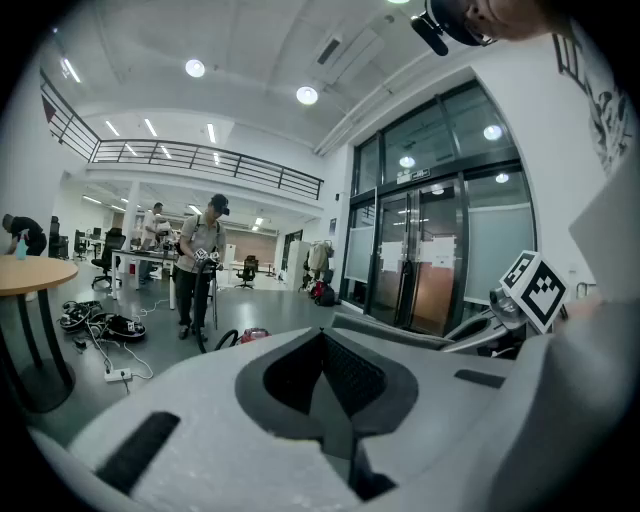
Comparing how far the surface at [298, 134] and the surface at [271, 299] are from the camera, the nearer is the surface at [271, 299].
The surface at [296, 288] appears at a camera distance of 4.62 m.
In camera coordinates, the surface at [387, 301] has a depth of 2.63 m.
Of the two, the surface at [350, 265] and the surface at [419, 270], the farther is the surface at [350, 265].
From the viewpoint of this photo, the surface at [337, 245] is 3.75 m away.
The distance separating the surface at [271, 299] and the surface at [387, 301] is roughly 2.46 m.
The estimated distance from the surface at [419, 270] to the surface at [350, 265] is 1.77 m.
